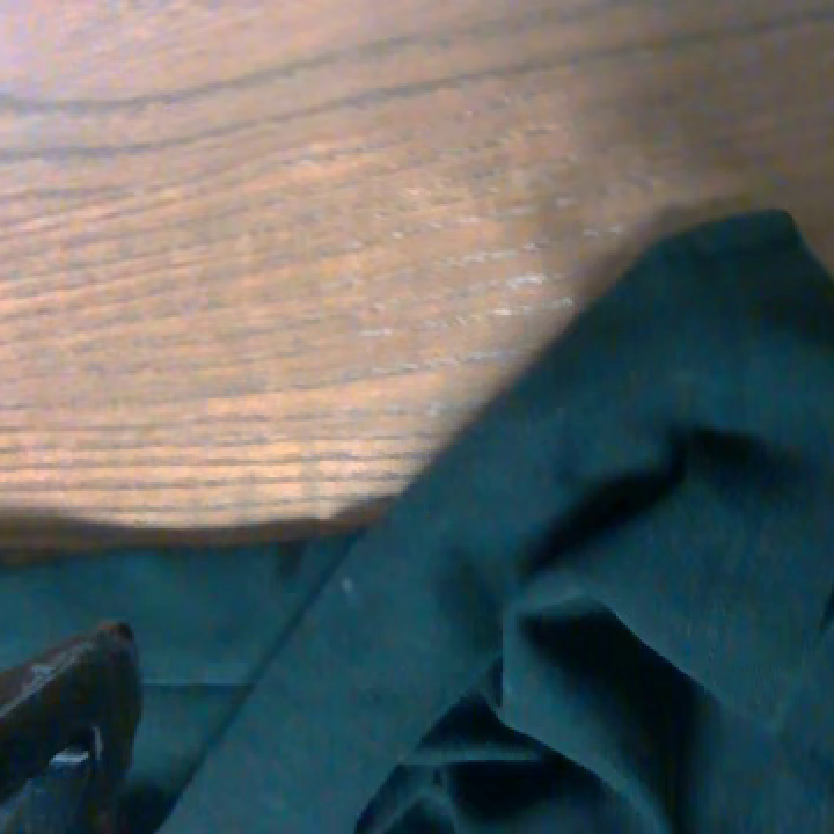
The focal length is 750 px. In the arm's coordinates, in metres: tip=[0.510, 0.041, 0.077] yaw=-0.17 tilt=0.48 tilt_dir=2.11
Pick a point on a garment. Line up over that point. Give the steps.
Garment: at (547, 659)
Where the gripper would land: (590, 572)
Error right in the image ≈ -0.009 m
Error up in the image ≈ -0.020 m
Image right, in the arm's axes = (cos(yaw), sin(yaw)) = (cos(-0.17), sin(-0.17)) = (0.986, -0.169)
Image up, in the arm's axes = (-sin(yaw), cos(yaw)) = (0.169, 0.986)
Move = error right × image right + error up × image up = -0.009 × (0.986, -0.169) + (-0.020) × (0.169, 0.986) = (-0.012, -0.018) m
New position = tip + move = (0.510, 0.041) + (-0.012, -0.018) = (0.498, 0.023) m
Length of the move = √((-0.012)² + (-0.018)²) = 0.022 m
Already lined up (within 0.02 m)? 0.022 ≥ 0.02, so no
